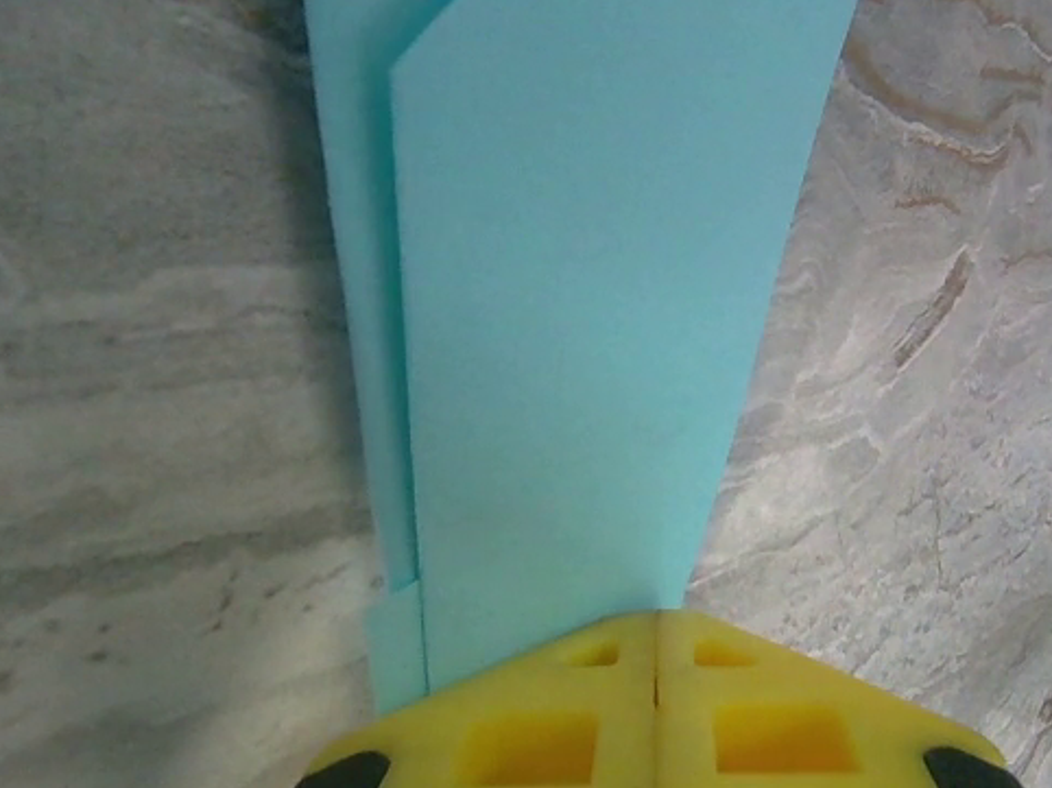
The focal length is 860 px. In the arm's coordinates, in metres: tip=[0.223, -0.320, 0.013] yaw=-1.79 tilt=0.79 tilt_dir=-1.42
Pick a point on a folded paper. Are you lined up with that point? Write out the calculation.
Folded paper: pixel (581, 252)
Where the gripper would land if lowered straight down: (631, 653)
Error right in the image ≈ -0.010 m
Error up in the image ≈ 0.046 m
Image right, in the arm's axes = (cos(yaw), sin(yaw)) = (cos(-1.79), sin(-1.79)) = (-0.217, -0.976)
Image up, in the arm's axes = (-sin(yaw), cos(yaw)) = (0.976, -0.217)
Move = error right × image right + error up × image up = -0.010 × (-0.217, -0.976) + 0.046 × (0.976, -0.217) = (0.047, 0.000) m
Goal = tip + move = (0.223, -0.320) + (0.047, 0.000) = (0.270, -0.320) m
Distance to move = √(0.047² + 0.000²) = 0.047 m
Lined up (within 0.02 m)? 0.047 ≥ 0.02, so no
